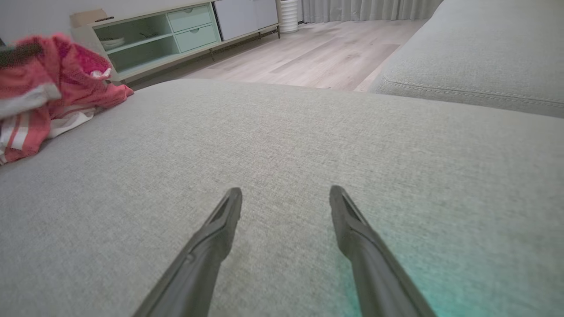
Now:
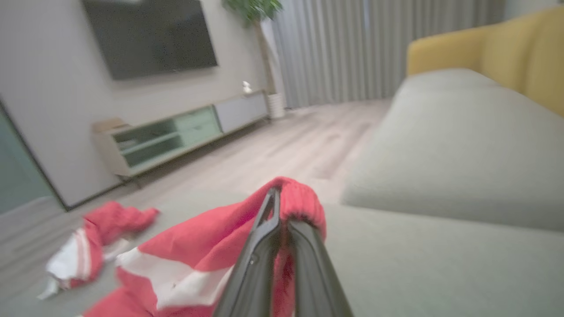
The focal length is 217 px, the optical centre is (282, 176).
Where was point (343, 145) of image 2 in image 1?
[363, 66]
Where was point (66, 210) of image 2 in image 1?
hidden
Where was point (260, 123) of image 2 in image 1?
[268, 36]
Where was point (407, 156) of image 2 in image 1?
[465, 49]
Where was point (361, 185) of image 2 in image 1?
[398, 79]
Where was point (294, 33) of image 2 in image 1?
out of view
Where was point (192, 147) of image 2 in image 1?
[188, 55]
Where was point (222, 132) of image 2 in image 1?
[222, 40]
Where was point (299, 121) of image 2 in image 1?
[314, 37]
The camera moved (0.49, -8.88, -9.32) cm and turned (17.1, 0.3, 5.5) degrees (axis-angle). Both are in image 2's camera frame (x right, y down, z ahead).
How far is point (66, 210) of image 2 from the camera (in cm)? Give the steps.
In image 1: hidden, so can't triangulate
Depth by eye ≈ 167.5 cm
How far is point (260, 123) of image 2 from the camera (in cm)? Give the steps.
In image 1: (268, 36)
Lens distortion: small
Corrected for the turn = (268, 36) rotated by (-17.1, -0.3, -5.5) degrees = (260, 116)
Disparity in y = 116 − 123 = -7 px, too small to triangulate
Depth by eye ≈ 339.2 cm
